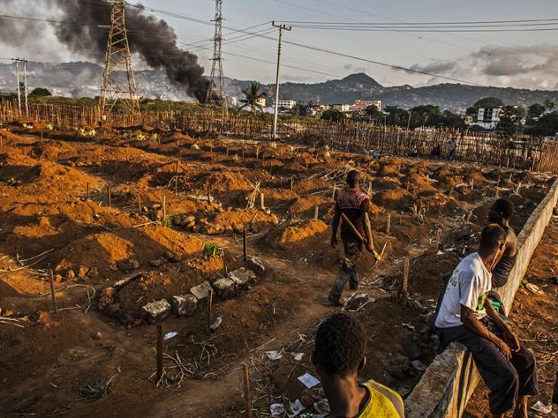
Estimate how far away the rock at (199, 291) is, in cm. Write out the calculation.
Opposite edges: (190, 293), (210, 284)
Real size ≈ 32.1 cm
Apparent size = √((210 − 190)² + (293 − 284)²) = 22 px
Focal length ≈ 390 px
Distance = focal length × real size ÷ apparent size = 390 × 32.1 ÷ 22 = 569.0 cm
